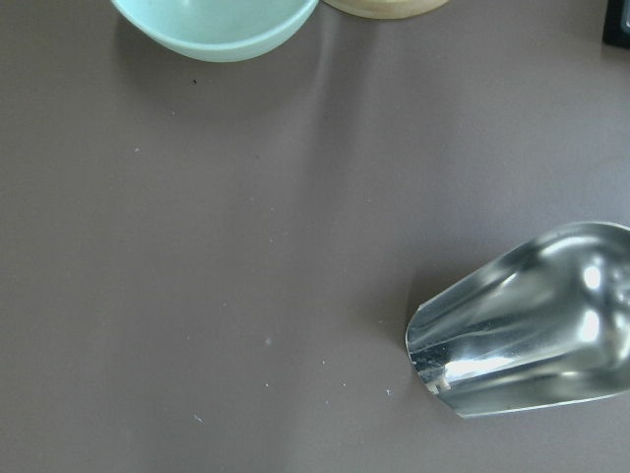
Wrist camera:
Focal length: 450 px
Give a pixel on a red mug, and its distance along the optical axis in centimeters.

no red mug in view

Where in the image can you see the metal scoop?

(532, 321)

